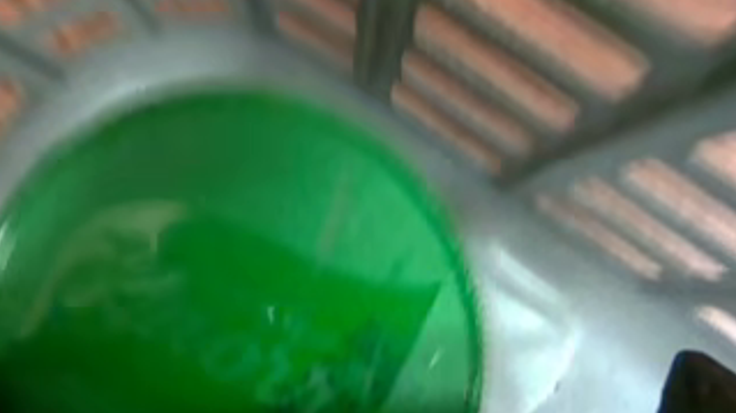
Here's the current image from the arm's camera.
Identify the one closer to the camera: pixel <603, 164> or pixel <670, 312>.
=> Pixel <603, 164> is in front.
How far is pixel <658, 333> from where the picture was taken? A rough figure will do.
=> Roughly 0.17 metres.
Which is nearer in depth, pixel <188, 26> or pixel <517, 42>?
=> Pixel <517, 42>, it seems.
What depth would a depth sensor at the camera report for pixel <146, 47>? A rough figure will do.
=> About 0.17 metres.
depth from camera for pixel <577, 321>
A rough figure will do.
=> I'd say 0.17 metres.
